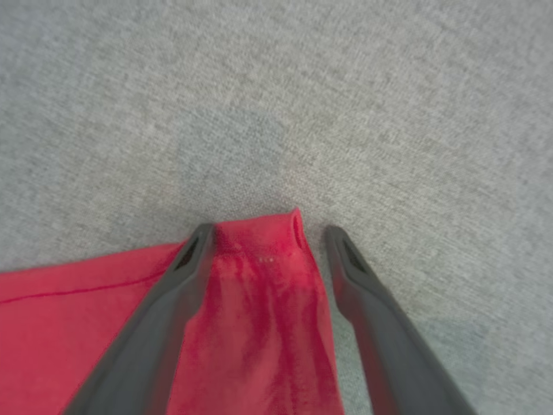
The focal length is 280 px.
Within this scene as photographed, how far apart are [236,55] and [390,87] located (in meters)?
0.05

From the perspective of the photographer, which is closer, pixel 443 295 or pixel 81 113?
pixel 81 113

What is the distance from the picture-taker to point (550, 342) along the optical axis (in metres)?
0.12

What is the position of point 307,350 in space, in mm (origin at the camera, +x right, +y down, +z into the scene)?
(11, 52, 105)

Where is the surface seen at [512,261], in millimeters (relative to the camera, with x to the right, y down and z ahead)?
(88, 20, 108)

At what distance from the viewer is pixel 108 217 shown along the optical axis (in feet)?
0.30

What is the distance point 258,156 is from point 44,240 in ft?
0.26

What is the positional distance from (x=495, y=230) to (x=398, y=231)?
3.7 cm

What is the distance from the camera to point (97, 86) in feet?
0.28

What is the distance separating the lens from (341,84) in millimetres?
93

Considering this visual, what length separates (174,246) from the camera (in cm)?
9.5

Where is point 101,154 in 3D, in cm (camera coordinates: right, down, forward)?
(-5.8, -1.7, 8.9)

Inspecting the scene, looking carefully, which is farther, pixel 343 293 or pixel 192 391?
pixel 192 391

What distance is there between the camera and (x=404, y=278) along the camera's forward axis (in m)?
0.10

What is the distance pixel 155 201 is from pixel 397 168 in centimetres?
8.3

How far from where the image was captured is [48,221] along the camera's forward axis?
9.1 cm

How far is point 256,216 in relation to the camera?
0.316ft

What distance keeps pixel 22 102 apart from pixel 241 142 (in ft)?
0.24

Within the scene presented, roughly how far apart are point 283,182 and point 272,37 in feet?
0.15

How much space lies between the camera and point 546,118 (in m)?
0.10
